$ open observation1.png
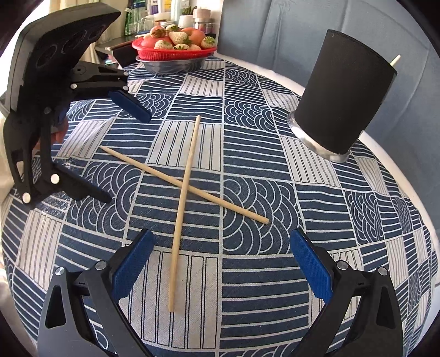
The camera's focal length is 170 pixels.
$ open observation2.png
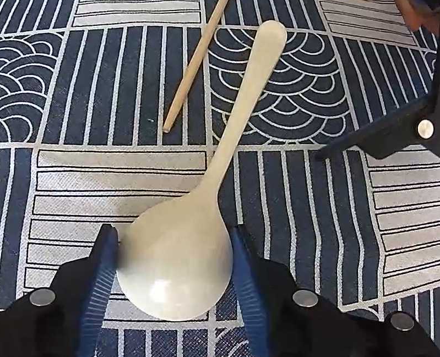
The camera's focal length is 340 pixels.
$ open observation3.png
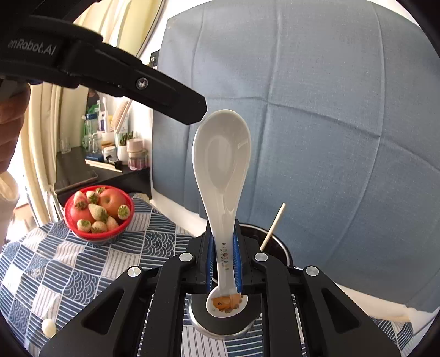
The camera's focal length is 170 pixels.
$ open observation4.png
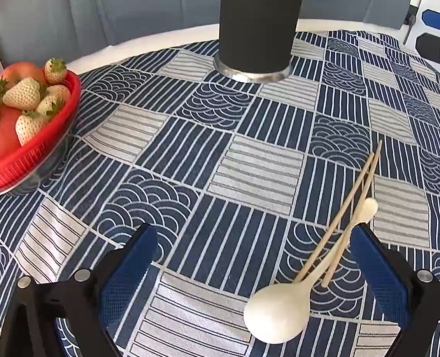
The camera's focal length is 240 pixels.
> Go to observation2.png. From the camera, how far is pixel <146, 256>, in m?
Depth: 0.111 m.
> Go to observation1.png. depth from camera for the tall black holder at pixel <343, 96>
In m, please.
Looks like 0.133 m.
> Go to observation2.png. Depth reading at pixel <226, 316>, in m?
Roughly 0.122 m from the viewpoint.
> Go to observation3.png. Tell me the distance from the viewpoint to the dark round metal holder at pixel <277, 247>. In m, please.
I'd say 0.183 m.
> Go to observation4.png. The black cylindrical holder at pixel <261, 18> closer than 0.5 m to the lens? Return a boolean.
true
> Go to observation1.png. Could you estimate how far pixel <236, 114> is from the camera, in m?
0.217 m.
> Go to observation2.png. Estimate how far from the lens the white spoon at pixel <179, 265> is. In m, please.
I'd estimate 0.111 m.
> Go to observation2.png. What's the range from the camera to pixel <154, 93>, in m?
I'd say 0.151 m.
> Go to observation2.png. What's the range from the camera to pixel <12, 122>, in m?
Its depth is about 0.135 m.
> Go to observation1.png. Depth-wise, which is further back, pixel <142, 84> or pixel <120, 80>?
I think pixel <142, 84>.
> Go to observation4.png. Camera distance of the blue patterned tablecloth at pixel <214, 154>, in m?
0.225 m or so.
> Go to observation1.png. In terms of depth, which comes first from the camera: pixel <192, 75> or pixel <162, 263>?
Closer: pixel <162, 263>
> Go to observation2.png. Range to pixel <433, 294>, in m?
0.136 m or so.
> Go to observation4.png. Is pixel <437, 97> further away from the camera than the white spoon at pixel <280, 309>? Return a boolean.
true
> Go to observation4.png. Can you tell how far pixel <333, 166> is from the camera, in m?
Around 0.215 m.
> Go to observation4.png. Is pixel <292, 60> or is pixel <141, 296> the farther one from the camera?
The more distant is pixel <292, 60>.
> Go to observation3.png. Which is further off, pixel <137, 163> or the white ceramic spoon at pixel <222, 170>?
Pixel <137, 163> is deeper.
